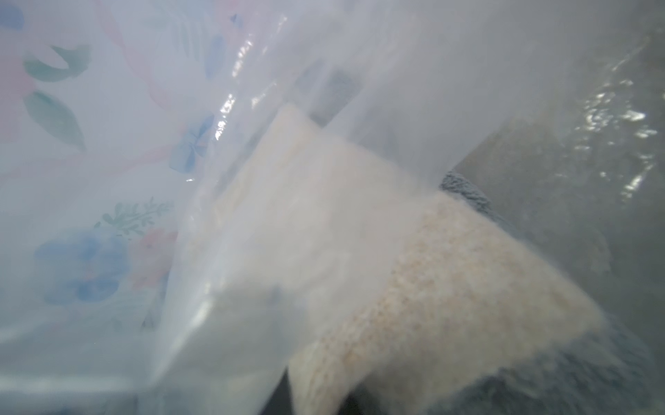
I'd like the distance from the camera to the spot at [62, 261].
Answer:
approximately 42.0cm
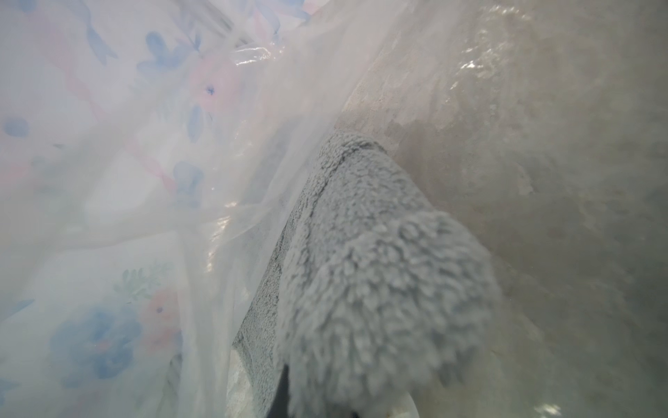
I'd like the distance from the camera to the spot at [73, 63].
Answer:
approximately 41.0cm
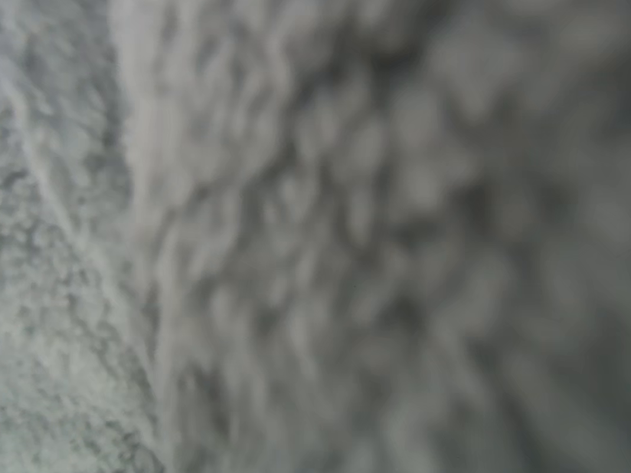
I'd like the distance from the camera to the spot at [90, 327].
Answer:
approximately 8.3cm
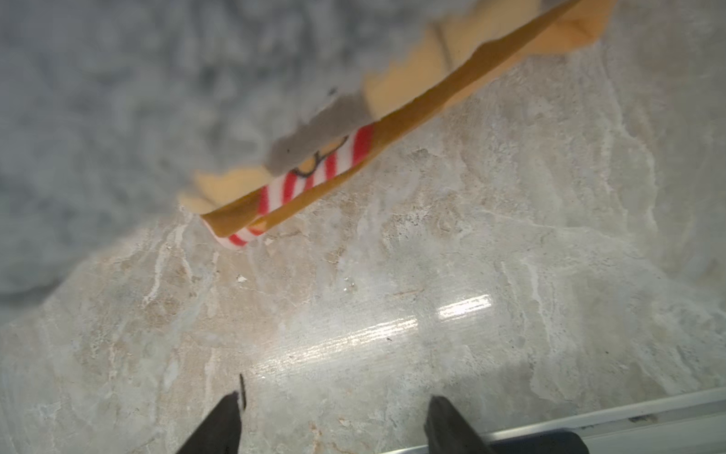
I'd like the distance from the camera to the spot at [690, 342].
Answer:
approximately 23.4cm
